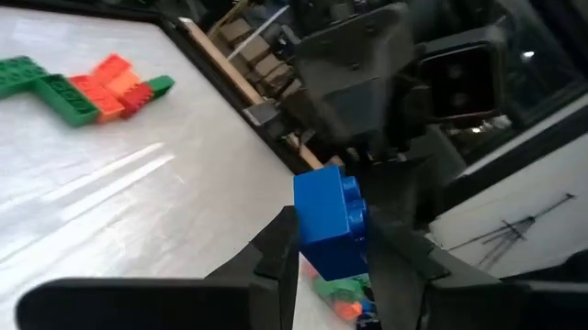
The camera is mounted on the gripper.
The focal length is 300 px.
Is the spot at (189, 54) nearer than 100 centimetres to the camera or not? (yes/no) Yes.
